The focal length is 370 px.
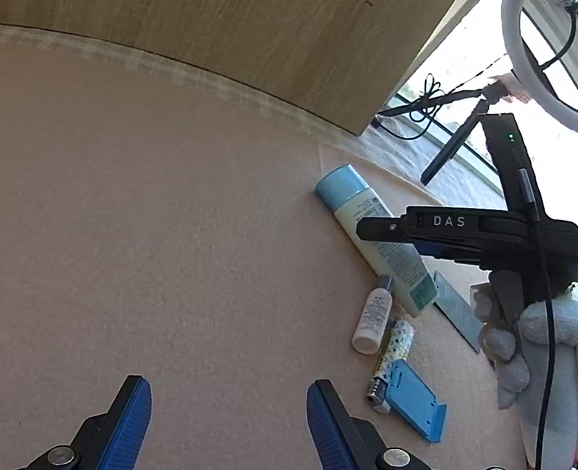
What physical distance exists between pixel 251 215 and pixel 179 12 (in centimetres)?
23.0

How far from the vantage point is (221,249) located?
23.9cm

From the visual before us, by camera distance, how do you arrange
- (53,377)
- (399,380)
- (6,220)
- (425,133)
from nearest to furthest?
(53,377)
(6,220)
(399,380)
(425,133)

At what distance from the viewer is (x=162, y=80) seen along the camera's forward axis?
31.4cm

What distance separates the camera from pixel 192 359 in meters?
0.186

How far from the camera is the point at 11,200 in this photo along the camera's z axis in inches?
6.91

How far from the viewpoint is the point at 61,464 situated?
2.28 inches

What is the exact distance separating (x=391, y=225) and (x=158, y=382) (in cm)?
19.4

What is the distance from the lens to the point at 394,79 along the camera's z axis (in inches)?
15.69

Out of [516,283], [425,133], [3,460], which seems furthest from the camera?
[425,133]

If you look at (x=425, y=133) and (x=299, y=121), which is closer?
(x=299, y=121)

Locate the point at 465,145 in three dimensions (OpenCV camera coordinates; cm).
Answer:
(36.0, -18.8, 67.2)

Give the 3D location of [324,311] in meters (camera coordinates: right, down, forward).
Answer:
(0.026, 0.054, 0.256)

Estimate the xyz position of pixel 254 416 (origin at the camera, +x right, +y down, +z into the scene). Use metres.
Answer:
(-0.017, 0.100, 0.187)

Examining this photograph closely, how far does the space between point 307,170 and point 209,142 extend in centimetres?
9.7

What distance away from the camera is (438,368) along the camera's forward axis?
294 millimetres

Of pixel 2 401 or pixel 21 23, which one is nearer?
pixel 2 401

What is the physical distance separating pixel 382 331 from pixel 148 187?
196 millimetres

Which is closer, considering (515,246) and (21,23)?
(515,246)

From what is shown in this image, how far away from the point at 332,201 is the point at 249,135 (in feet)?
0.319

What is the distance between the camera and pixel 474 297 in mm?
238

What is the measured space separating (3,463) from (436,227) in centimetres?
27.3

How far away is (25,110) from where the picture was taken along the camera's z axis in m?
0.217
